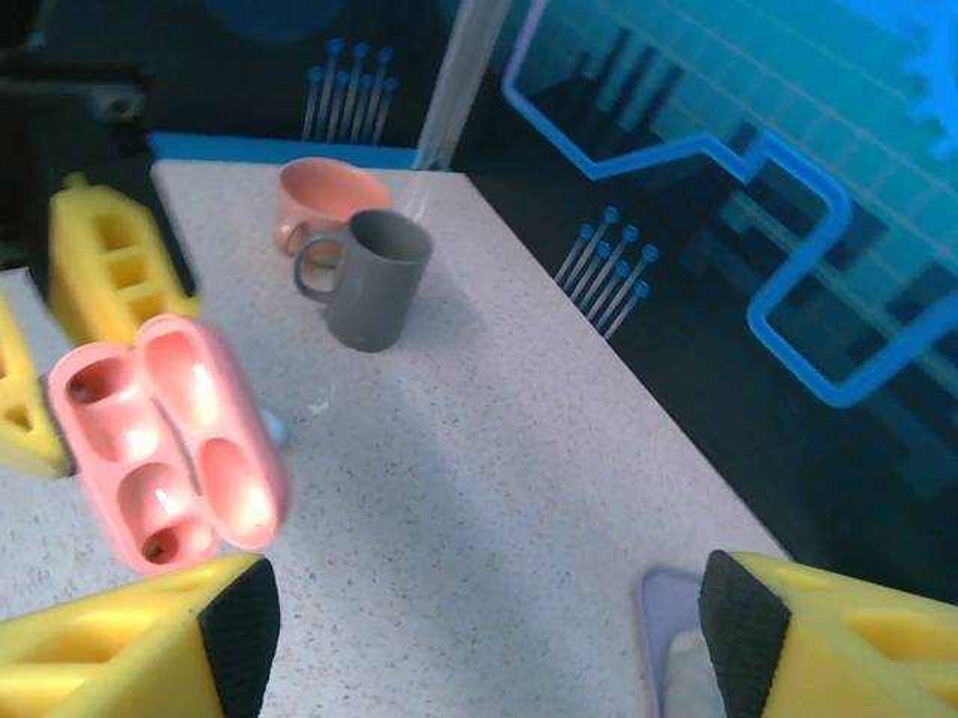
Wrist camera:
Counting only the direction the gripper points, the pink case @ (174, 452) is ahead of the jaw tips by 4.9 cm.
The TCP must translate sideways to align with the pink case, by 7.6 cm to the left.
